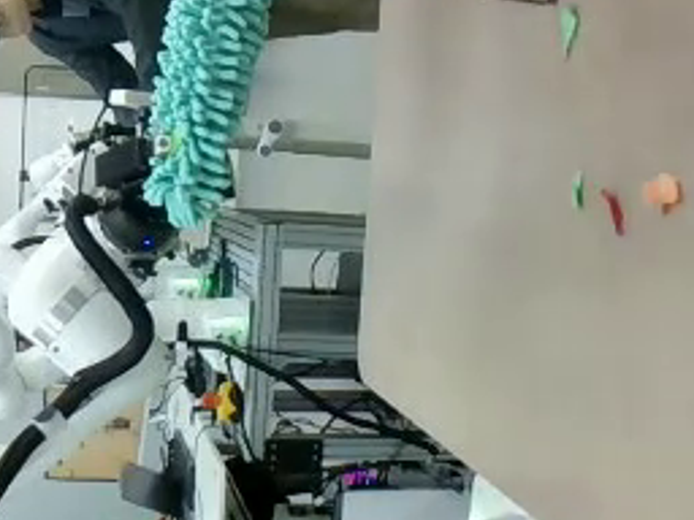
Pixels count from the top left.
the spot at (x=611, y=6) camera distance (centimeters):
62
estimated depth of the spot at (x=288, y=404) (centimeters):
231
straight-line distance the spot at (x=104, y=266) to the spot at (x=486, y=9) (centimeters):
40
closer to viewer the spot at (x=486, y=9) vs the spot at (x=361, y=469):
spot at (x=486, y=9)
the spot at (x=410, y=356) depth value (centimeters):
94
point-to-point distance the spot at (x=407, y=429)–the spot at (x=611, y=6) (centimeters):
184
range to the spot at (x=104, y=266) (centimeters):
85
